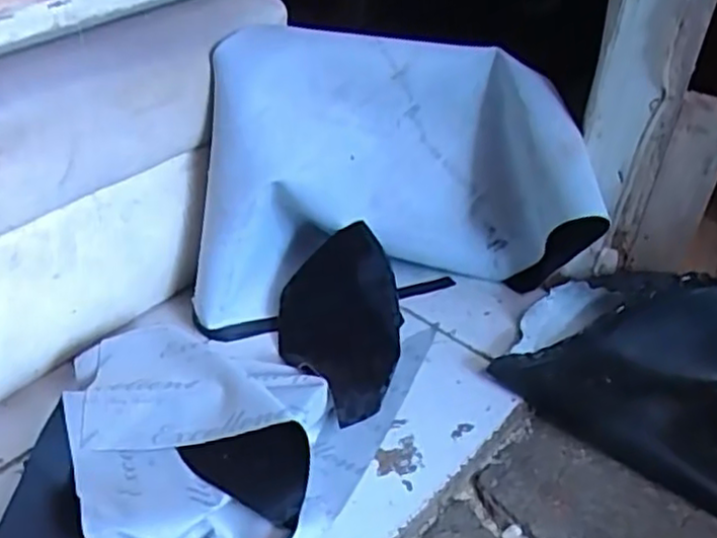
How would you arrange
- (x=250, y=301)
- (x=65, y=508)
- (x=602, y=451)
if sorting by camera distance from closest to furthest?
(x=65, y=508), (x=602, y=451), (x=250, y=301)

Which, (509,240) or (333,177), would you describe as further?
(509,240)

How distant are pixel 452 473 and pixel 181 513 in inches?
9.28

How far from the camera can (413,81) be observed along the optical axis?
0.772m

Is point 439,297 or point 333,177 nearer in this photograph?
point 333,177

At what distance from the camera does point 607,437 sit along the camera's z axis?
68.9 centimetres

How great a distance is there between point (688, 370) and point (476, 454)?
238 mm

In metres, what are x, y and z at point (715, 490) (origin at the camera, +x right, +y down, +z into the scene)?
(0.319, 0.198, 0.648)

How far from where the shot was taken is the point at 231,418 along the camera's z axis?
0.612 m

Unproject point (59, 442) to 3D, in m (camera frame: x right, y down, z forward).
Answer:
(-0.249, 0.144, 0.605)

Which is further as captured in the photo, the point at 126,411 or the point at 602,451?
the point at 602,451

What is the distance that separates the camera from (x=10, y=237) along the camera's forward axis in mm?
610

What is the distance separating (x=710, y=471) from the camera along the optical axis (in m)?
0.661

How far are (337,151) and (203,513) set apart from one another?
36.5 cm

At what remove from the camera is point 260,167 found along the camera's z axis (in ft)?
2.339

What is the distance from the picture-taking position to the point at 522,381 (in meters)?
0.719

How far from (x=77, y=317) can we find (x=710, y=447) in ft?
2.012

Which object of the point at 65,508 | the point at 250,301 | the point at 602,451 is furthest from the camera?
the point at 250,301

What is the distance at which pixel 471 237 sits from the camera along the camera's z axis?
32.40 inches

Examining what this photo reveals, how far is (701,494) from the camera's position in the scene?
64.7 centimetres

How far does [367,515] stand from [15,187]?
0.396 m

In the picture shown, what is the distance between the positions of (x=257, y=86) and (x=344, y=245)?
18.4 centimetres

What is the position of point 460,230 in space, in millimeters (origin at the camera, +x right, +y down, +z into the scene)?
(114, -43, 816)
